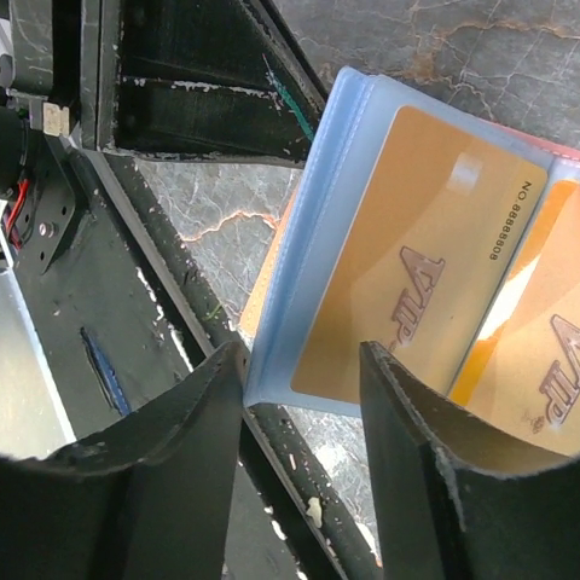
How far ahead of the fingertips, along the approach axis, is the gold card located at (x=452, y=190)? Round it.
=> 3 cm
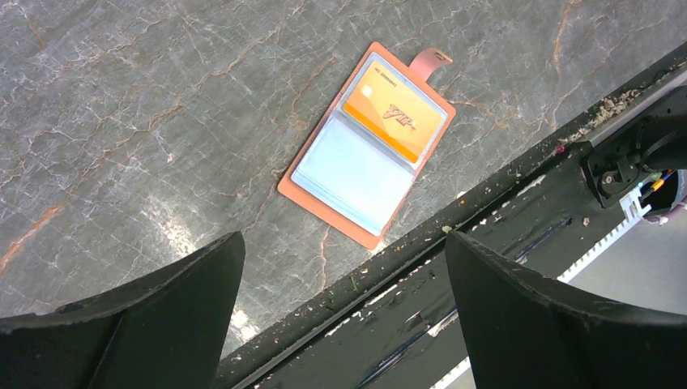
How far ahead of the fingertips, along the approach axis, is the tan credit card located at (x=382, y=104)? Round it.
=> 18 cm
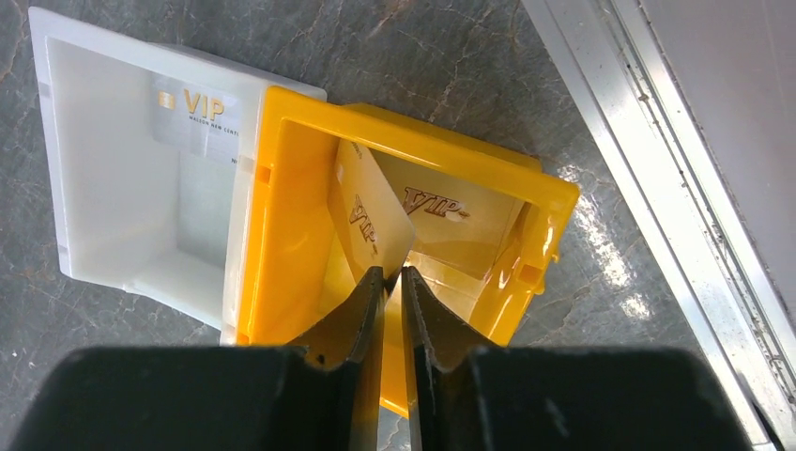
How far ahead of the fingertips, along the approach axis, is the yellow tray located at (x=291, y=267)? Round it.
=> 3 cm
